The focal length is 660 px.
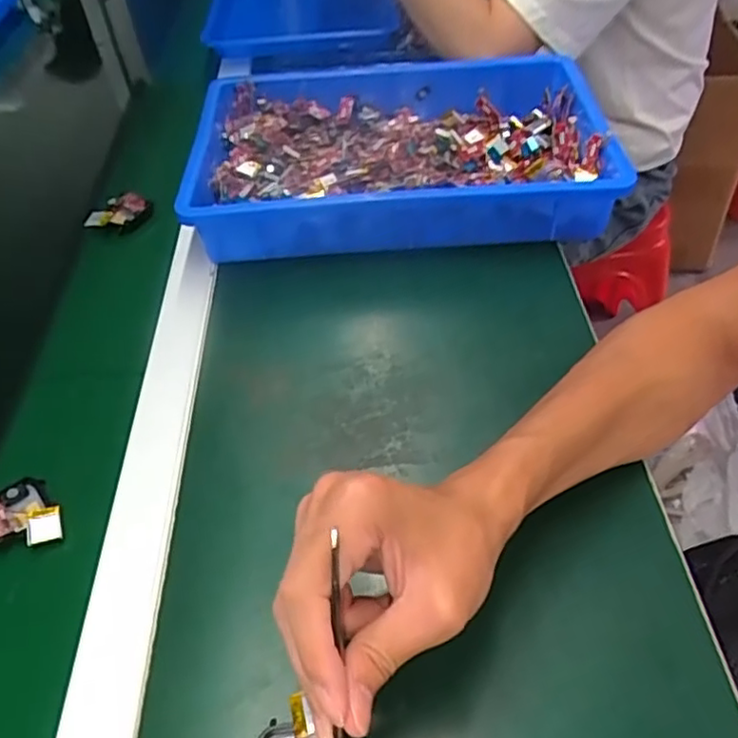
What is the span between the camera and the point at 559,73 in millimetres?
676

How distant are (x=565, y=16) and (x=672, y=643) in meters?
0.635

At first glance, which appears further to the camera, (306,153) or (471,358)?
(306,153)

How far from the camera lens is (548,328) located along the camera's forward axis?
0.503 metres

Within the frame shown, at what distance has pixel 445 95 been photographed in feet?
2.306

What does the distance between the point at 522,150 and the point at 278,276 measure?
0.267 m

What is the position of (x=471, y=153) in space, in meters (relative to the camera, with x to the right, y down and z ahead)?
(0.096, -0.202, 0.621)

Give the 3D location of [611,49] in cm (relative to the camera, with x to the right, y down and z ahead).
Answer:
(29.2, -38.5, 79.8)

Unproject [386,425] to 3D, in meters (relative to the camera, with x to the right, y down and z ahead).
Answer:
(0.012, 0.039, 0.454)

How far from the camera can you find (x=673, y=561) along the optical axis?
0.372 meters

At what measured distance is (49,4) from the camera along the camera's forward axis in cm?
124.2

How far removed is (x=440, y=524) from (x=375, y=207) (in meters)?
0.310

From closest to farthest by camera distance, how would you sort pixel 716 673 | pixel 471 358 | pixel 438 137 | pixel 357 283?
pixel 716 673, pixel 471 358, pixel 357 283, pixel 438 137

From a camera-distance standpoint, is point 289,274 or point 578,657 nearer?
point 578,657

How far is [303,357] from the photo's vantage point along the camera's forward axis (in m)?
0.503

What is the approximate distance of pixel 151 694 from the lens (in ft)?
1.130

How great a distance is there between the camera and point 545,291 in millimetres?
532

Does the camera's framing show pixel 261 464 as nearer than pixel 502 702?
No

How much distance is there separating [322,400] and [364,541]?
212mm

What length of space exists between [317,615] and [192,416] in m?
0.231

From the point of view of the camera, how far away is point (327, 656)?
25.2cm

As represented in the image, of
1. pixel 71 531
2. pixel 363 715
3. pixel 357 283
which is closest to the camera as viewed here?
pixel 363 715

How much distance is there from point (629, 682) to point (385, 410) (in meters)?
0.218
